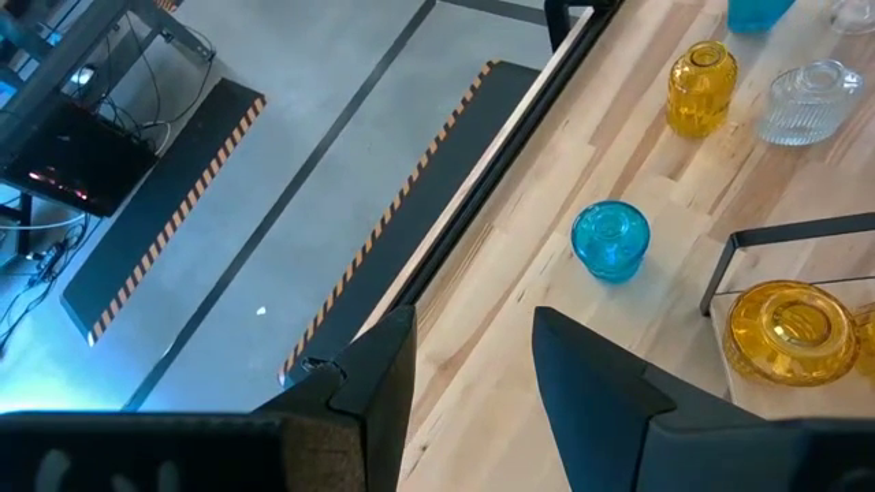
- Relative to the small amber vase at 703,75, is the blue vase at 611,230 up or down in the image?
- down
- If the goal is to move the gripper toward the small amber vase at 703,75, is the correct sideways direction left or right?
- right
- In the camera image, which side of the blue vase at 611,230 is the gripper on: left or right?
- left
